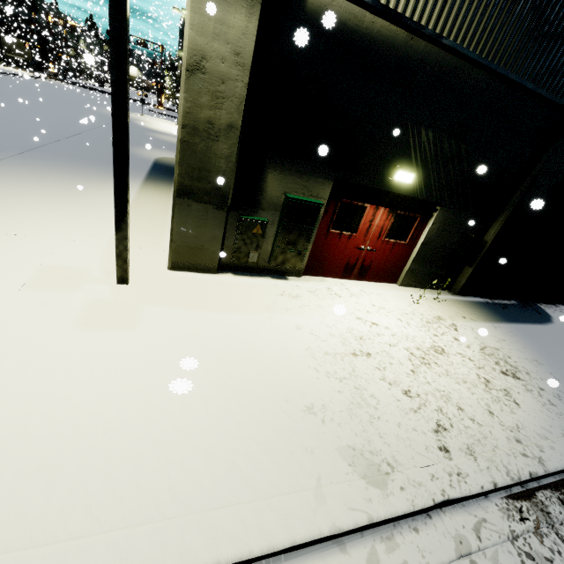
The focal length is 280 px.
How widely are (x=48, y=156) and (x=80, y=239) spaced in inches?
273

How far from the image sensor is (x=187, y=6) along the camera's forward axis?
372 centimetres

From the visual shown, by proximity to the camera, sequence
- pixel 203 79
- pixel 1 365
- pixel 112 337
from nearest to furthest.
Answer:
1. pixel 1 365
2. pixel 112 337
3. pixel 203 79

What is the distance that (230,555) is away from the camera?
2217 millimetres

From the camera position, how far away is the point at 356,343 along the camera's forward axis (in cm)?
509

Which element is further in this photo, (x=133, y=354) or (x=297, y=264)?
(x=297, y=264)

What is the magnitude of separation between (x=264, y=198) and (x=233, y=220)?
0.75 metres

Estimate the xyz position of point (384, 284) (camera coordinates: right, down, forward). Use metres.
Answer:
(2.84, 0.06, 7.80)

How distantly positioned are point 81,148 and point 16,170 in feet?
16.1

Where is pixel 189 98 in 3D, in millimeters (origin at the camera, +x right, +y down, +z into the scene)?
(-1390, -2746, 4215)

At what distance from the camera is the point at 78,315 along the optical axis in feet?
13.0

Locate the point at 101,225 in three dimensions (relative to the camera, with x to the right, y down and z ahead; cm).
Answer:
(-416, -131, 651)

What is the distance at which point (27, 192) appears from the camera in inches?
277

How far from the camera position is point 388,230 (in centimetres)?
690

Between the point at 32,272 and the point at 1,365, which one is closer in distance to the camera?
the point at 1,365

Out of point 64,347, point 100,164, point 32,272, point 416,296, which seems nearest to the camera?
point 64,347

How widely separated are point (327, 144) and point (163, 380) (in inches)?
190

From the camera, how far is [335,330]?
5262mm

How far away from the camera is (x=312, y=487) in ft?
9.25

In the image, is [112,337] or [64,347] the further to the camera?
[112,337]

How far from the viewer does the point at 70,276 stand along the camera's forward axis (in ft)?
15.4

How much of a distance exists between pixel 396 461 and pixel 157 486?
2582 millimetres

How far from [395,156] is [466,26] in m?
2.24
